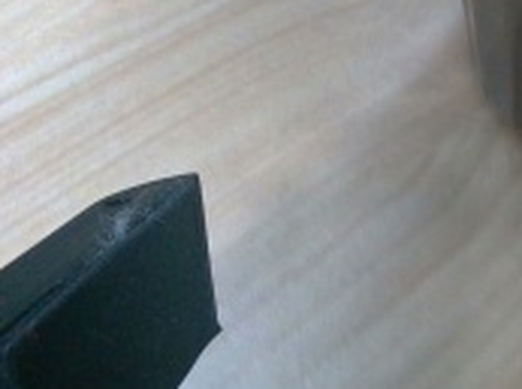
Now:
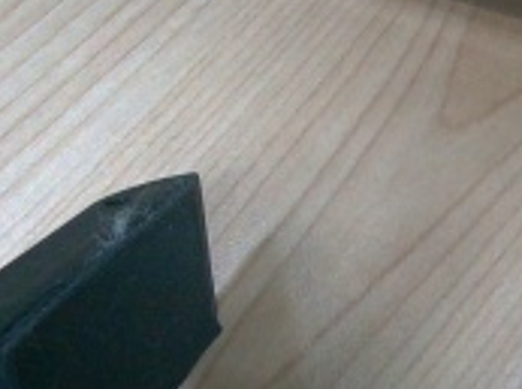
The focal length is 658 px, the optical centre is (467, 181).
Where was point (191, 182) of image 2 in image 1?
on the gripper
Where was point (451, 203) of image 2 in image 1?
out of view
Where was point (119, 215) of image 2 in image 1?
on the gripper
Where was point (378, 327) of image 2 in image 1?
out of view
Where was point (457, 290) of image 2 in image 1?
out of view
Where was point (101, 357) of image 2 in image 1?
on the gripper
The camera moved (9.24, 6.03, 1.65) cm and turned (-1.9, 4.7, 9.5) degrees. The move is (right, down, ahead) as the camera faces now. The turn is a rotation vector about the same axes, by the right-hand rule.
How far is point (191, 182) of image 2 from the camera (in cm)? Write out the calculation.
Match in image 1: it moves with the camera, so can't triangulate
Estimated depth ≈ 8.0 cm
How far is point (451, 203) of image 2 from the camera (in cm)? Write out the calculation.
Match in image 1: out of view, so can't triangulate
Estimated depth ≈ 10.3 cm
